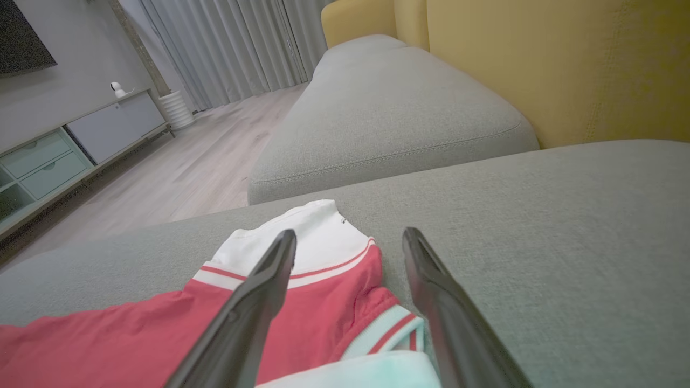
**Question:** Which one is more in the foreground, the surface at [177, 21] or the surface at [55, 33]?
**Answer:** surface at [55, 33]

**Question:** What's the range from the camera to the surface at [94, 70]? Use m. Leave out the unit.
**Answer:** 2.28

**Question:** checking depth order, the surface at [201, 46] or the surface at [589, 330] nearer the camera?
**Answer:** surface at [589, 330]

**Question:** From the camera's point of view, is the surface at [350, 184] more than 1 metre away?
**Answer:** No

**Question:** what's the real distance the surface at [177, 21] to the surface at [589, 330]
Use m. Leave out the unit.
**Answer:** 4.20

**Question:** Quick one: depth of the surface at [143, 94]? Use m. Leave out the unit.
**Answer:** 2.36

